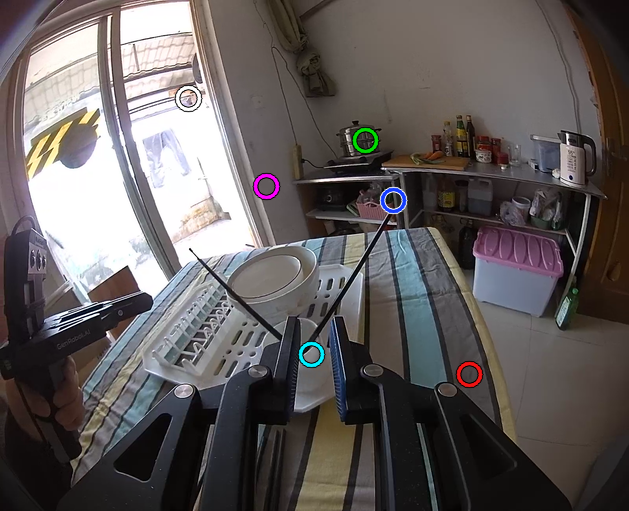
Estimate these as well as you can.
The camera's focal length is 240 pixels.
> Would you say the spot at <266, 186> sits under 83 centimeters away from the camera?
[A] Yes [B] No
B
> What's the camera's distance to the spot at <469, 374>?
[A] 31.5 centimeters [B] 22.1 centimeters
B
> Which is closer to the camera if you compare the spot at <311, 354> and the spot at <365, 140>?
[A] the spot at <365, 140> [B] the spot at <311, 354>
B
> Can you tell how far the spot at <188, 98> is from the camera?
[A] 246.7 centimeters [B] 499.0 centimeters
A
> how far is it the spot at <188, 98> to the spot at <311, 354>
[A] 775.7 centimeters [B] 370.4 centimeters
B
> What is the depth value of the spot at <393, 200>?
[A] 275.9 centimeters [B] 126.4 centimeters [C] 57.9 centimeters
B
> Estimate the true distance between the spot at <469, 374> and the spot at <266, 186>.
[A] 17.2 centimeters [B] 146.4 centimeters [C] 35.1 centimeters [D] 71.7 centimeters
B
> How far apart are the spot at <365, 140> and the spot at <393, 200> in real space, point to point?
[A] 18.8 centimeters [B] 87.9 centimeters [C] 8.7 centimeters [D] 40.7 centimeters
D
